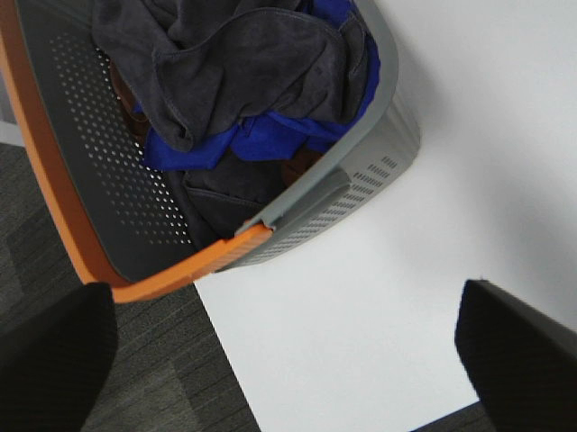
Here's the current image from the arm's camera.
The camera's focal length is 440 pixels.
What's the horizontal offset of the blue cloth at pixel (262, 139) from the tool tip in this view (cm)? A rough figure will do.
Just about 2 centimeters to the left.
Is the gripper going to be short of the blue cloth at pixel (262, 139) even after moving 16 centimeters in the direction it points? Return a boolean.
True
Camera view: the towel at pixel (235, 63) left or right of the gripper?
left
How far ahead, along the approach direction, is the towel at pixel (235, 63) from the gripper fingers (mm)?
Something like 325 millimeters.
